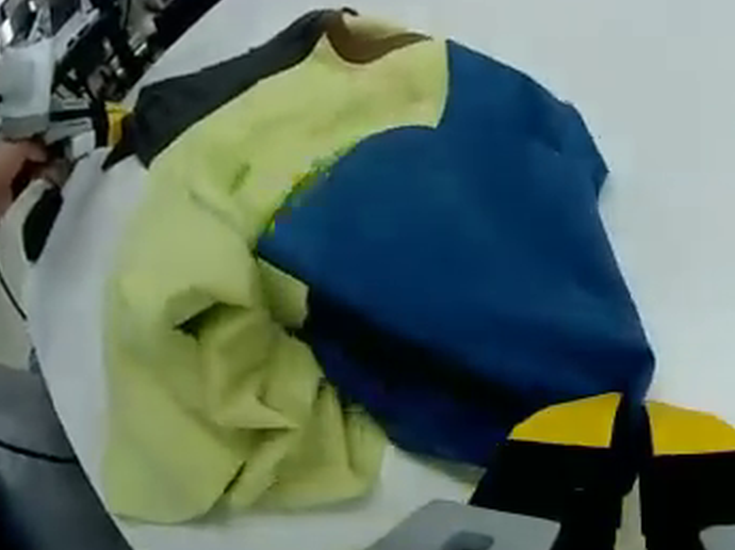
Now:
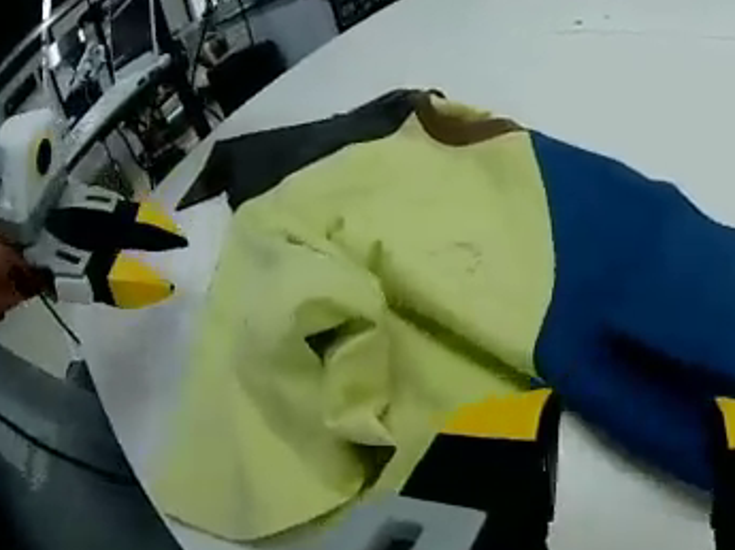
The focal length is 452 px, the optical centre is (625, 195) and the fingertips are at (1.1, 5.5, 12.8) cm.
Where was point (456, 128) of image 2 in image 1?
[366, 46]
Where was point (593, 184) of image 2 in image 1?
[502, 99]
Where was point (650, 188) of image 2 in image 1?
[555, 109]
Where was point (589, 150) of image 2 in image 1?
[505, 64]
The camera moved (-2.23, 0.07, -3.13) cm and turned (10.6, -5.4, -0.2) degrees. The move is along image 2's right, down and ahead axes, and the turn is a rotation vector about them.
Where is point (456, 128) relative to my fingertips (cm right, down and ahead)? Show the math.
In image 1: (366, 46)
Lens distortion: too large to triangulate
Depth: about 29.9 cm
Right of the camera: about -11.9 cm
Down from the camera: about -4.7 cm
Offset = (right, down, depth) - fingertips = (-11.9, -4.7, 29.9) - (1.1, 5.5, 12.8) = (-13.0, -10.2, 17.1) cm
Between the fingers? no
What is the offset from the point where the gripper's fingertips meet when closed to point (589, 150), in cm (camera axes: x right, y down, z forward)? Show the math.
In image 1: (505, 64)
Lens distortion: too large to triangulate
Depth: about 27.3 cm
Right of the camera = (x - centre x) * depth / focal length = (589 - 625) * 27.3 / 452 = -2.2 cm
Down from the camera = (y - centre y) * depth / focal length = (150 - 195) * 27.3 / 452 = -2.7 cm
Offset = (right, down, depth) - fingertips = (-2.2, -2.7, 27.3) - (1.1, 5.5, 12.8) = (-3.3, -8.2, 14.5) cm
Between the fingers? no
